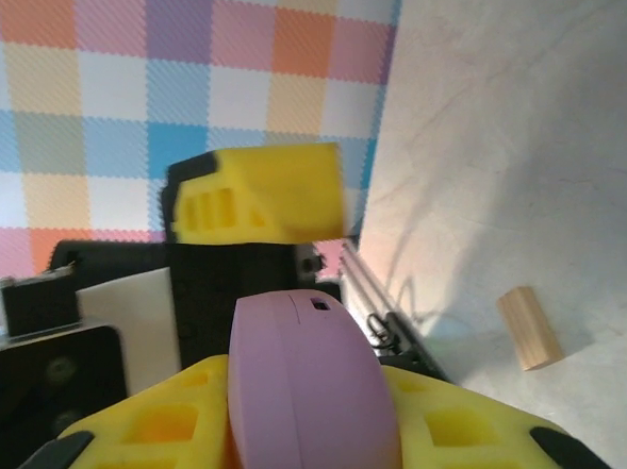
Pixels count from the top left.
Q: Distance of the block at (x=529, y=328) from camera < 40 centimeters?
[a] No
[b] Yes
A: [b]
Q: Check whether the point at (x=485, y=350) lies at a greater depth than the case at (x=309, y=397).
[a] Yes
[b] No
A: [a]
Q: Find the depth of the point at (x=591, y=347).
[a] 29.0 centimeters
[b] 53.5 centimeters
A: [a]
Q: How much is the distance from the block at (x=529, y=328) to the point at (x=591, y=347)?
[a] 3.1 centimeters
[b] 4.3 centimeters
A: [b]
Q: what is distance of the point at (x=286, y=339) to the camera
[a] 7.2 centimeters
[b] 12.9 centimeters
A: [a]
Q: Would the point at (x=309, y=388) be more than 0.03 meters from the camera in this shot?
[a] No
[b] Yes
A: [b]
